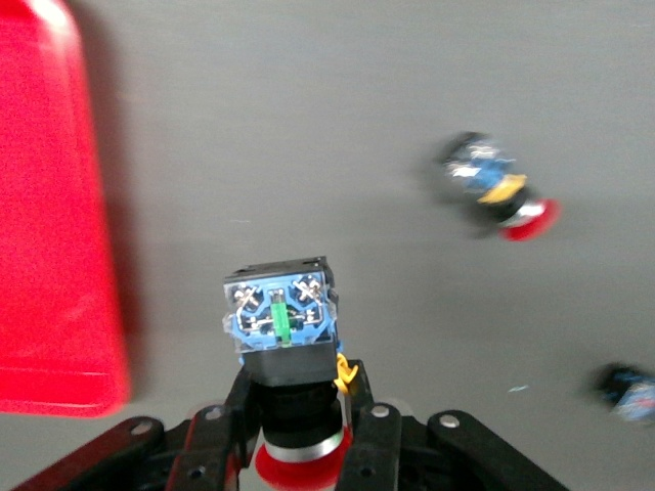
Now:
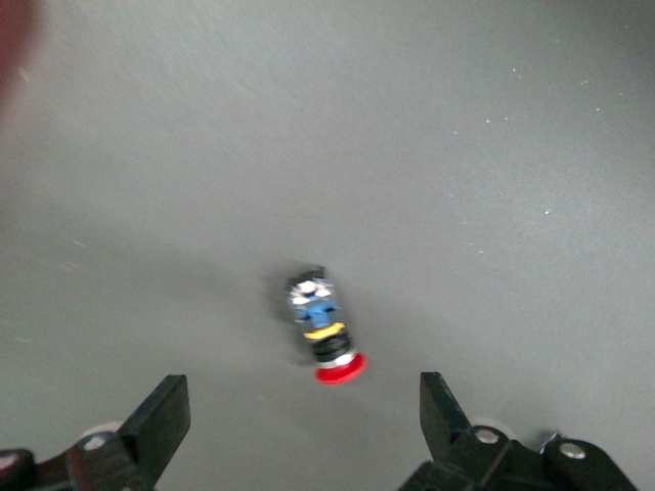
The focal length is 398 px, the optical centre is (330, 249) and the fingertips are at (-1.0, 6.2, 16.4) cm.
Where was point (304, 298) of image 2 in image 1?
[464, 165]
